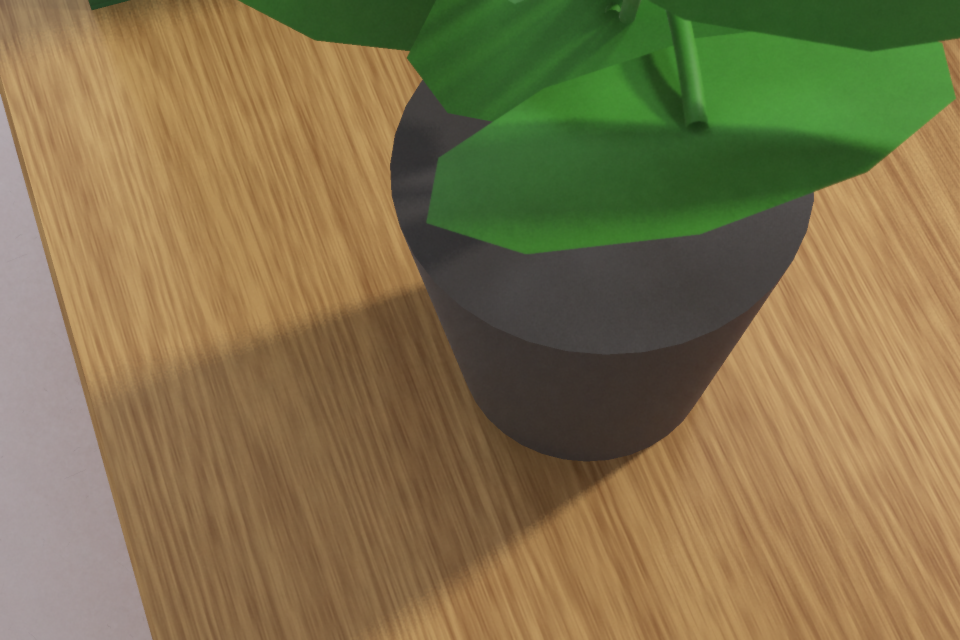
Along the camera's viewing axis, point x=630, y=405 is 50.1 centimeters out.
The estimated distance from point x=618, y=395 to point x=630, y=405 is 1.2 centimeters.
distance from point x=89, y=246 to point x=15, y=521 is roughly 65.5 centimeters
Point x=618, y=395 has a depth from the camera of 49.0 centimeters.
